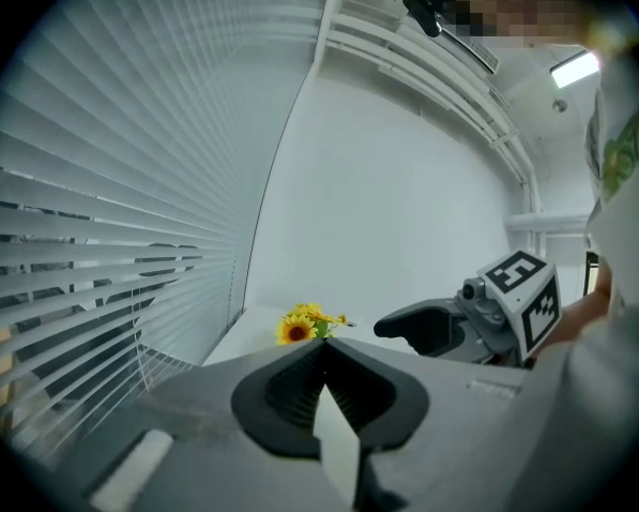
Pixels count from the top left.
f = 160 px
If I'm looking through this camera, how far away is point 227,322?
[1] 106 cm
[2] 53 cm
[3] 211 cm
[2]
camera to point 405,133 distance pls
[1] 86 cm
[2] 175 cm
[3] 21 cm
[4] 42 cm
[1]
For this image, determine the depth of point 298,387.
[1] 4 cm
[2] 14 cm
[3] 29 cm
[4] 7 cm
[4]
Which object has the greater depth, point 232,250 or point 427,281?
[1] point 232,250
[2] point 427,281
[2]
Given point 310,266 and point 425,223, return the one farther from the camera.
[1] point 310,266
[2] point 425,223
[2]
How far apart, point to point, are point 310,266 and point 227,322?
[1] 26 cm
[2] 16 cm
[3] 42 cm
[3]
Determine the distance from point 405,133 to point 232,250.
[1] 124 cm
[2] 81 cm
[1]
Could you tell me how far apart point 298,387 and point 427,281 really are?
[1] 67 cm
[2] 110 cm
[2]
